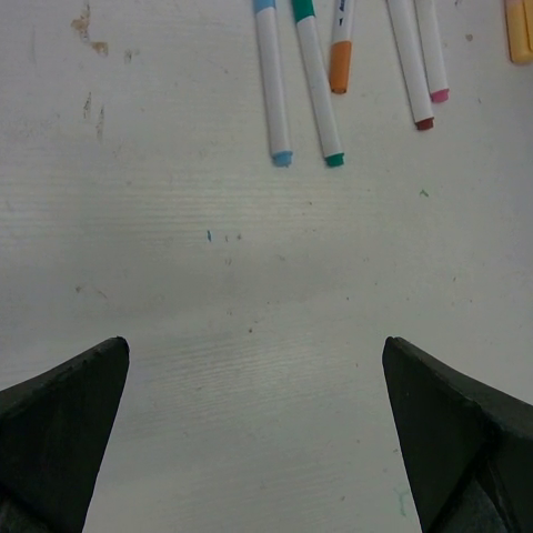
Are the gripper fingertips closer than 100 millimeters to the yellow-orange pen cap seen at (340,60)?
no

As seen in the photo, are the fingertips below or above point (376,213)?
below

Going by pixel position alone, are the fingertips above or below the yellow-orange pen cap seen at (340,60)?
below

